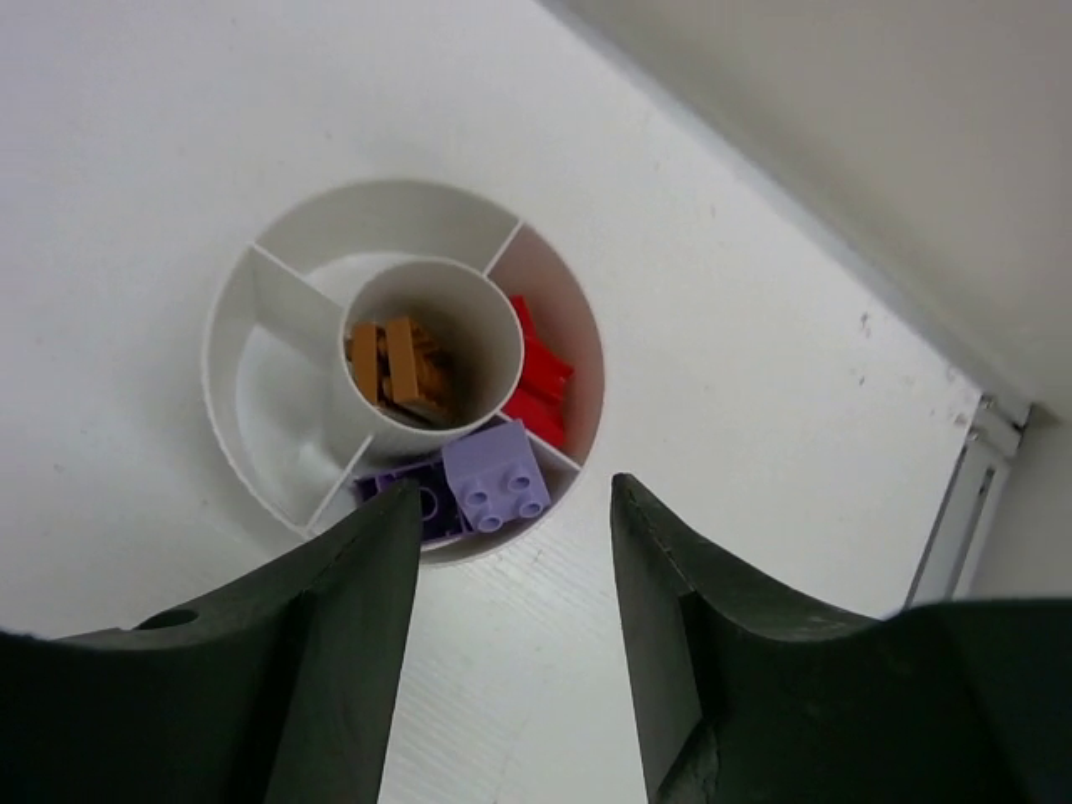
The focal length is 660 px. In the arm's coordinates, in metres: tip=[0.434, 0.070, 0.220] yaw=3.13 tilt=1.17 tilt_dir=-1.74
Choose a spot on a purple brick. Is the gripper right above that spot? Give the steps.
Purple brick: at (496, 484)
Going straight down, the gripper lands at: (396, 544)
Error right in the image ≈ 0.020 m
Error up in the image ≈ 0.015 m
Image right, in the arm's axes = (cos(yaw), sin(yaw)) = (cos(3.13), sin(3.13)) = (-1.000, 0.012)
Image up, in the arm's axes = (-sin(yaw), cos(yaw)) = (-0.012, -1.000)
Move = error right × image right + error up × image up = 0.020 × (-1.000, 0.012) + 0.015 × (-0.012, -1.000) = (-0.020, -0.015) m
Goal = tip + move = (0.434, 0.070) + (-0.020, -0.015) = (0.414, 0.055) m
Distance to move = √((-0.020)² + (-0.015)²) = 0.025 m
Lined up (within 0.02 m)? 0.025 ≥ 0.02, so no
